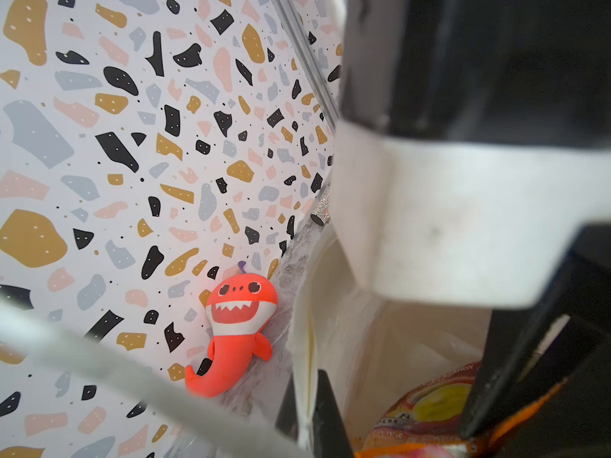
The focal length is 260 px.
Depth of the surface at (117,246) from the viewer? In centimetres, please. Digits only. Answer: 38.9
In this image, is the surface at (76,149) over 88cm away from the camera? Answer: No.
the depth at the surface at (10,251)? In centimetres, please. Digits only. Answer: 31.2
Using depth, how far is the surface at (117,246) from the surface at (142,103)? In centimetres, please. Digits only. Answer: 21.2
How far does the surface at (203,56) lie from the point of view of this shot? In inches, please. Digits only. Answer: 19.1
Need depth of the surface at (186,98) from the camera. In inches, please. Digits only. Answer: 18.3
